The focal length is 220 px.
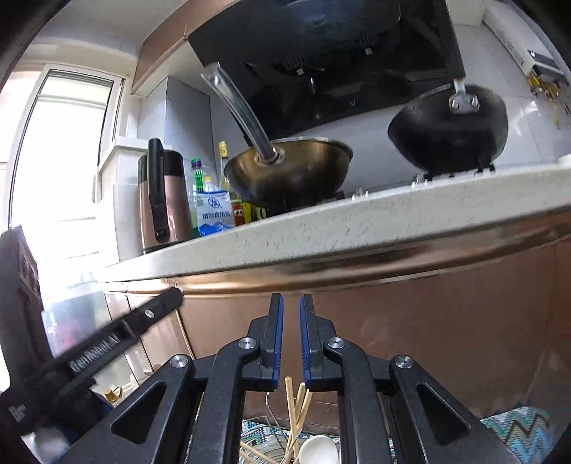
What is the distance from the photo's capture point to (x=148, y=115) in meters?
0.76

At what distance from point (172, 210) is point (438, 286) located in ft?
1.68

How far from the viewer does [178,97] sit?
2.524 feet

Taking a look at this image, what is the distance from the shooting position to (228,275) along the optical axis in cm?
27.6

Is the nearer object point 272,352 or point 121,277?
point 272,352

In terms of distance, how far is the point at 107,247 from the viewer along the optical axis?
0.49m

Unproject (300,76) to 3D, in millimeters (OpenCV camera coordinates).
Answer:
(34, -588, 616)

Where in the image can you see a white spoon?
(317, 449)

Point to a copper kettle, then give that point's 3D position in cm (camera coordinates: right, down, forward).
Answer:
(164,199), at (-27.5, -9.5, 41.9)

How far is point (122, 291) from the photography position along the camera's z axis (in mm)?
464

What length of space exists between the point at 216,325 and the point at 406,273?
269 millimetres

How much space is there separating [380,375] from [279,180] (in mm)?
437

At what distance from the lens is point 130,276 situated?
40.8 centimetres

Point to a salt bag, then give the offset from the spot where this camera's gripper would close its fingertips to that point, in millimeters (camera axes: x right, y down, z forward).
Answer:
[213,213], offset (-218, -119, 465)

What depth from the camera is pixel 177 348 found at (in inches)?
14.46

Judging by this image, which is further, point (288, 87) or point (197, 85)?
point (197, 85)

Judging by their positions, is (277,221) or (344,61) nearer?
(277,221)

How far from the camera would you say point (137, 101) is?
0.77m

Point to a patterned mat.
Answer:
(517, 428)

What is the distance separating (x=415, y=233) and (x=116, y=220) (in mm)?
634

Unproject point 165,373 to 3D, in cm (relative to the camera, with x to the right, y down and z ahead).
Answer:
(-4.2, 4.3, 5.5)
